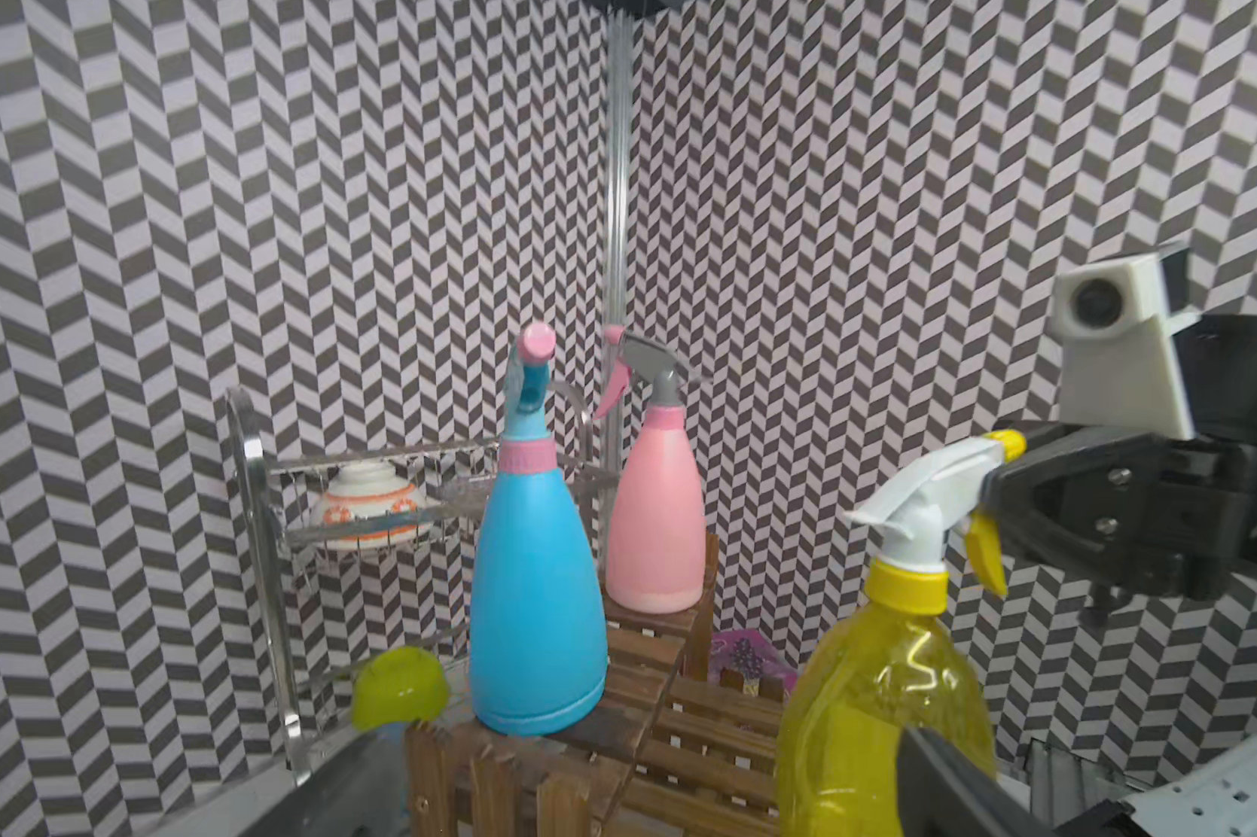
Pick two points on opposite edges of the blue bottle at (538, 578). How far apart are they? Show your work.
Actual size ~ 20.7 cm
Opposite edges: (538, 322), (538, 735)
Apparent size = 735 - 322 = 413 px
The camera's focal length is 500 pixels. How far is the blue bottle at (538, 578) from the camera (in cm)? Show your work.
Depth = focal length * actual size / apparent size = 500 * 20.7 / 413 = 25.1 cm
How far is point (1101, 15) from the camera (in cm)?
50.3
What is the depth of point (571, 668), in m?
0.28
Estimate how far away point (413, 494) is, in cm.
53.9
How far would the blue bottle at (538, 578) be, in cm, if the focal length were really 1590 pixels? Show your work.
Depth = focal length * actual size / apparent size = 1590 * 20.7 / 413 = 79.7 cm
